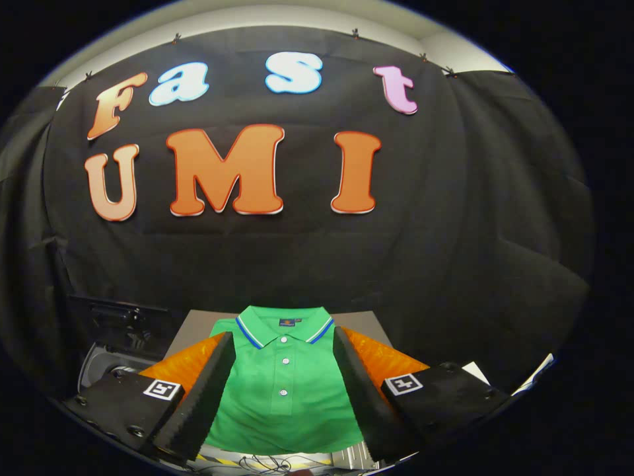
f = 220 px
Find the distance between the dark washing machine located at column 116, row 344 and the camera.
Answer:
35.3 cm.
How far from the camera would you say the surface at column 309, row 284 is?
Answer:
Looks like 80.4 cm.
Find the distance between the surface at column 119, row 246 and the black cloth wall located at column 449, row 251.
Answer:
Roughly 143.0 cm.
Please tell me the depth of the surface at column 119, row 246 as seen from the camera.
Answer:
60.1 cm or so.
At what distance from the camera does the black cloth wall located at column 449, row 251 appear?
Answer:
That's 86.8 cm.
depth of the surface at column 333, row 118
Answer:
Close to 60.4 cm.
